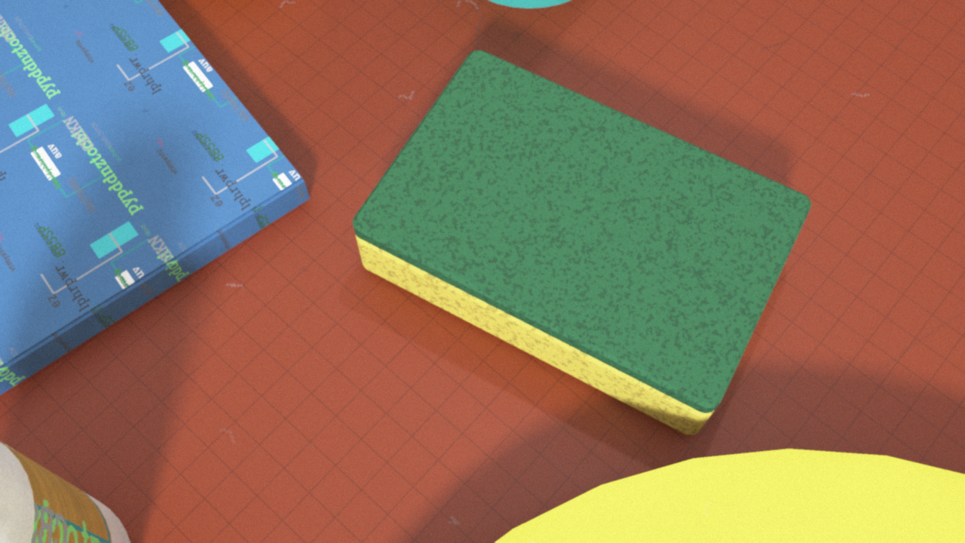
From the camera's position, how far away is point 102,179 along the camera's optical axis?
268mm

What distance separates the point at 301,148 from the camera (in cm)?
28.6

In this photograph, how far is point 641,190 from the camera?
0.250m

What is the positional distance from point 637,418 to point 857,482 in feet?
0.184

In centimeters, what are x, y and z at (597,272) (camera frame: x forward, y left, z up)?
(24.0, -2.9, 0.0)

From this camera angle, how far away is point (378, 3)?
31.1 centimetres

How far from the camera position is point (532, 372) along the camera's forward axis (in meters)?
0.255

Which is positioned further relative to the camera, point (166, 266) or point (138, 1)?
point (138, 1)

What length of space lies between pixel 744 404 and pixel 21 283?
0.197 meters

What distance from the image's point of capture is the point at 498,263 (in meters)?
0.241

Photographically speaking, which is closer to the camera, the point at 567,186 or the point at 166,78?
the point at 567,186

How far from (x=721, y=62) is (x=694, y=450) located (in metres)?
0.128

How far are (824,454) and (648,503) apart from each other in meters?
0.043

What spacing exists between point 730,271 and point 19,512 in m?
0.169

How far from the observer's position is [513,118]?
260 mm

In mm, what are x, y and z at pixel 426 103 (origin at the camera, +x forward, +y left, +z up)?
(293, 17, 52)

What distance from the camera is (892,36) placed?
0.306 meters

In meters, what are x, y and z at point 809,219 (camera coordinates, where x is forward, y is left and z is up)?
(0.276, -0.096, 0.015)

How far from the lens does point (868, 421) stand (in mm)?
250

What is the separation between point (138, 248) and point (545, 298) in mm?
113
